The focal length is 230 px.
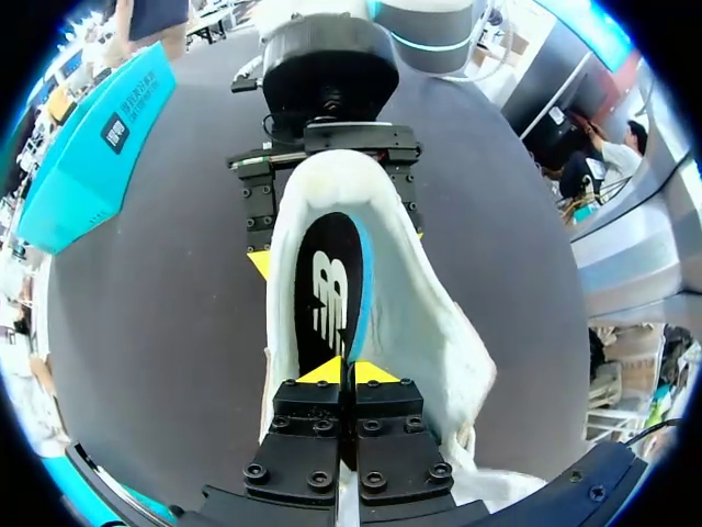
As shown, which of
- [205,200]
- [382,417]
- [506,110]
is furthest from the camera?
[506,110]

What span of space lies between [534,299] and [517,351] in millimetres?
67

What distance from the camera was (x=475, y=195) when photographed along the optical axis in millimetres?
231

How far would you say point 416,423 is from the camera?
6.6 cm

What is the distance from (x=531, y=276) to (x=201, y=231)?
36.6 centimetres

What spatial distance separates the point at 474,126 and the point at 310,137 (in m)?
0.29

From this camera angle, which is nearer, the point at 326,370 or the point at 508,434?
the point at 326,370

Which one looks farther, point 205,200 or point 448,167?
point 448,167

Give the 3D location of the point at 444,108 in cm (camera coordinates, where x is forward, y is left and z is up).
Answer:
(27.4, -14.8, 24.9)

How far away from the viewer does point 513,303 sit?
20.1 centimetres

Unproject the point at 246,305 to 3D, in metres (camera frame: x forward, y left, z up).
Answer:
(0.183, 0.088, -0.031)

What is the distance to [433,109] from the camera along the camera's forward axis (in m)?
0.27

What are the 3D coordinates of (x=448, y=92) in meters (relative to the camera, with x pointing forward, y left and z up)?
(0.291, -0.173, 0.308)

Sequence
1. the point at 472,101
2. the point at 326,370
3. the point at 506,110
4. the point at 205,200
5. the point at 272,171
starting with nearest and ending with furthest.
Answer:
the point at 326,370, the point at 272,171, the point at 205,200, the point at 472,101, the point at 506,110

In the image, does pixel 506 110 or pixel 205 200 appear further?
pixel 506 110

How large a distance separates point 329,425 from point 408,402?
0.096 feet

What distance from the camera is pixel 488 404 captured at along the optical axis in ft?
0.57

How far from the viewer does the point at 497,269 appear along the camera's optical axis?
0.688 feet

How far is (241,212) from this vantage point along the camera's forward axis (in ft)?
0.67

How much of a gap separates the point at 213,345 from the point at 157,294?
8.6cm

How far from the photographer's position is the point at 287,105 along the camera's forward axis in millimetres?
102

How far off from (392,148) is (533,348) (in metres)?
0.25

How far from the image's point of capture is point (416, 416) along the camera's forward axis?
0.228 ft
